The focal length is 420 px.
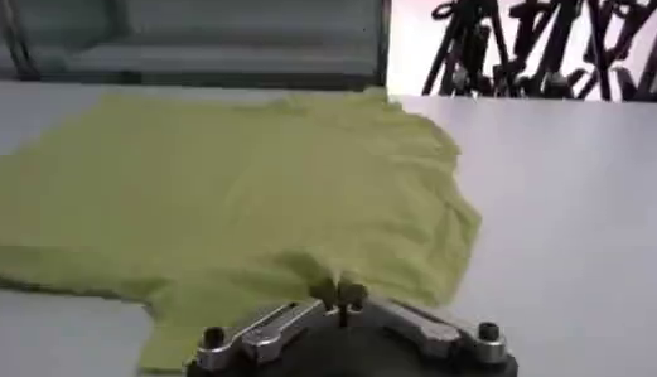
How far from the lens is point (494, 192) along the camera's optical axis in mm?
396

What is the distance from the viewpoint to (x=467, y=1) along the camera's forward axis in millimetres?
1129

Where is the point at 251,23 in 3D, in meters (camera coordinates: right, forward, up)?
(-0.262, 1.438, 0.561)

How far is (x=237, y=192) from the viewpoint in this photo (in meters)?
0.40

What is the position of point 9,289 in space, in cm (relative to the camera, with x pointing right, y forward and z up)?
(-22.6, 29.0, -7.1)

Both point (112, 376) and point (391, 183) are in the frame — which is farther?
point (391, 183)

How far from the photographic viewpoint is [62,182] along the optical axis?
1.380 feet

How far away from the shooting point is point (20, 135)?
53.2 cm

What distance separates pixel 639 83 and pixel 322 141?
1.19 meters

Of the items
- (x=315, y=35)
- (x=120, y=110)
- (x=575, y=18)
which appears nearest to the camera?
(x=120, y=110)

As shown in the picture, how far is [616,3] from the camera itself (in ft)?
3.95

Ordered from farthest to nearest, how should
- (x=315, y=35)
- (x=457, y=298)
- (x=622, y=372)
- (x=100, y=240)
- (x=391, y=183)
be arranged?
(x=315, y=35), (x=391, y=183), (x=100, y=240), (x=457, y=298), (x=622, y=372)

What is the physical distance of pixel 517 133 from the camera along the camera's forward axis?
52.2 cm

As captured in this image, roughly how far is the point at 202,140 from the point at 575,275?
1.347 feet

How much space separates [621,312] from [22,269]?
416 mm

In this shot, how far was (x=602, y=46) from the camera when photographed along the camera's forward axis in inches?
47.12

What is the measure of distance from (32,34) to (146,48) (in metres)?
0.28

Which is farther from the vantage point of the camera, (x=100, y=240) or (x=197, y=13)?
(x=197, y=13)

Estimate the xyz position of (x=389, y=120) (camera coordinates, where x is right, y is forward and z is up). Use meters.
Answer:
(0.080, 0.559, 0.090)

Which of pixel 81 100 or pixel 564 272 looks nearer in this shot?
pixel 564 272

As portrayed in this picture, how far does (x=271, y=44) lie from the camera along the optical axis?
1.27 meters

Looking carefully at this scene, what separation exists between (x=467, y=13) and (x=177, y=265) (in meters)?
1.10

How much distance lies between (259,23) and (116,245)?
1262 millimetres
